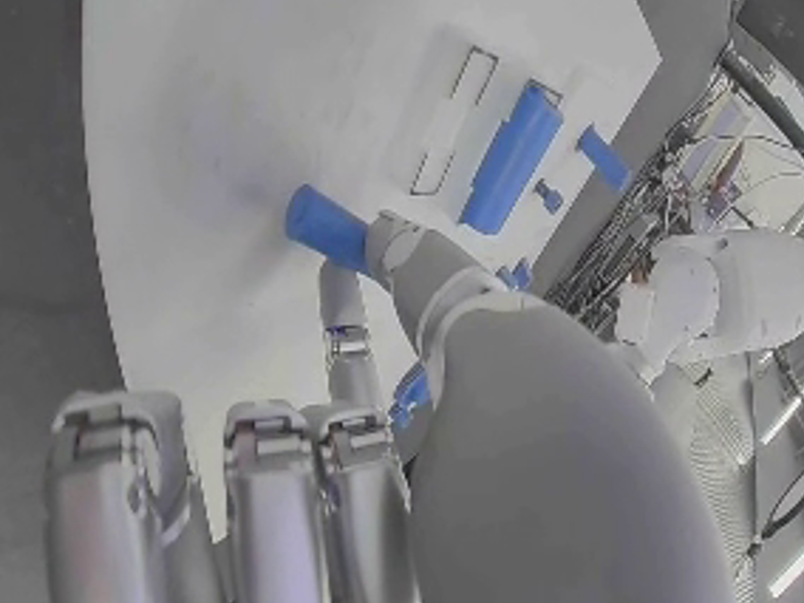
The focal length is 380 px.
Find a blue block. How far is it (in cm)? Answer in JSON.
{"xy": [516, 148], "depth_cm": 16.2}
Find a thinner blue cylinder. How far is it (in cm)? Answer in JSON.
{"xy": [312, 219], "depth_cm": 12.1}
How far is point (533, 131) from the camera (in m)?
0.158
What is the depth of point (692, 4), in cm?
25.2
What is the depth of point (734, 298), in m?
0.337
